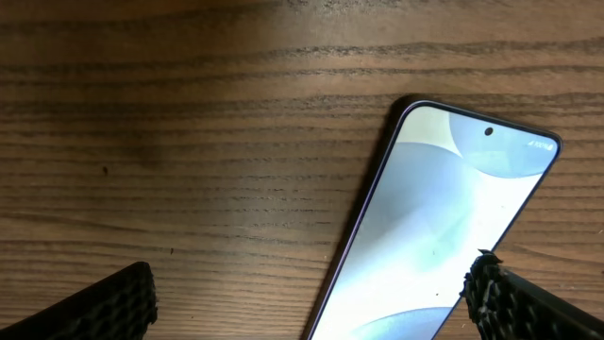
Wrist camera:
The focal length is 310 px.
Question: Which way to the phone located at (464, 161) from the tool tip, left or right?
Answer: Right

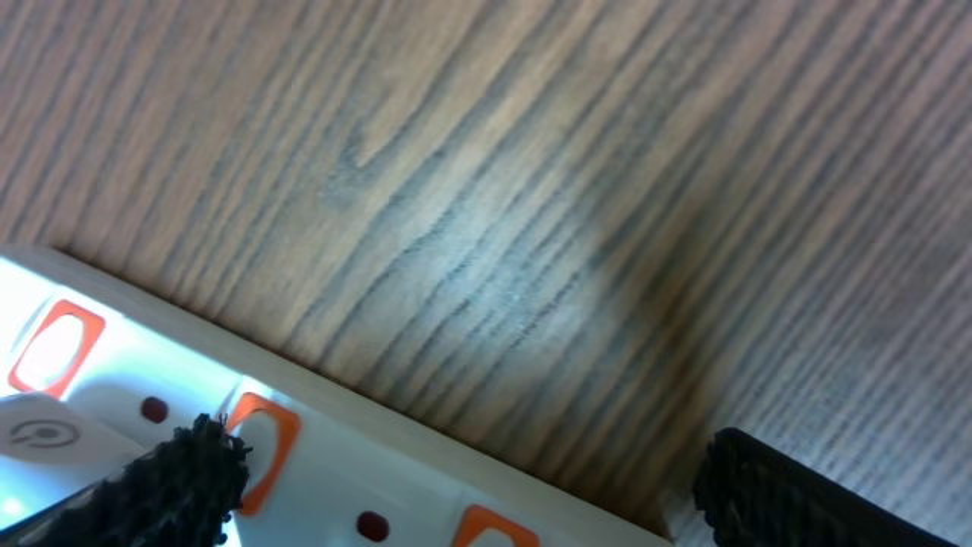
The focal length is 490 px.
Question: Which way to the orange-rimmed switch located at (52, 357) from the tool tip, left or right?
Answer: Left

